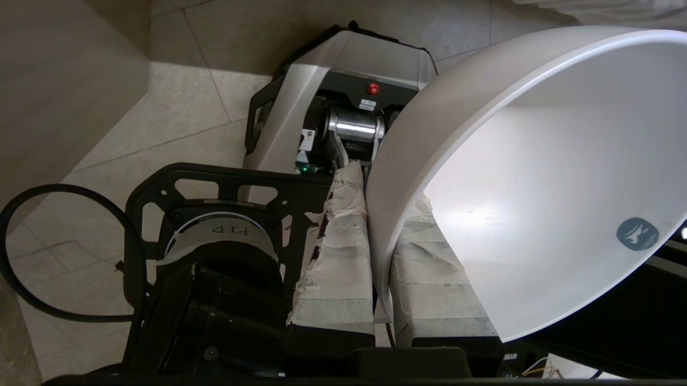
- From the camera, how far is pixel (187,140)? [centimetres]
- 109.7 centimetres.
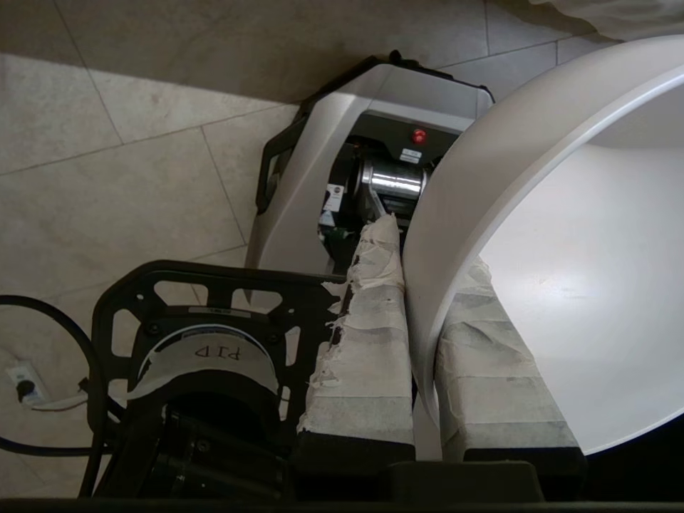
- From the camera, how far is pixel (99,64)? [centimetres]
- 102.9 centimetres.
